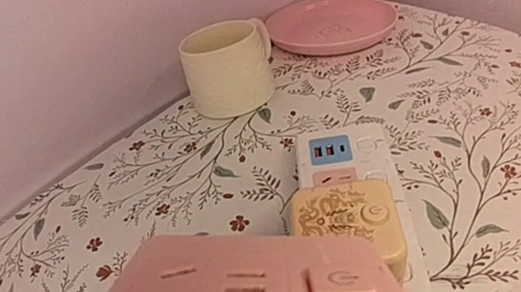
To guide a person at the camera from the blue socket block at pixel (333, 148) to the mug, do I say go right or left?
left
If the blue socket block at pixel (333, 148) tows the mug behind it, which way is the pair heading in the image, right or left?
right
